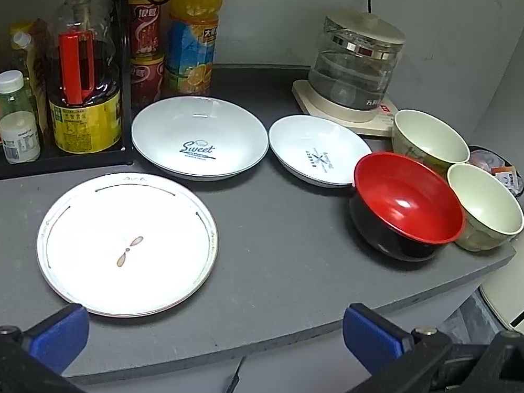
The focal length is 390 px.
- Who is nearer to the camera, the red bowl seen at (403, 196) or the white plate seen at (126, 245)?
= white plate
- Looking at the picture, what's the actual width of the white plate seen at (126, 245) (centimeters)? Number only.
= 20.1
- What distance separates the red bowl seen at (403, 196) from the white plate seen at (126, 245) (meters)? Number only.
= 0.394
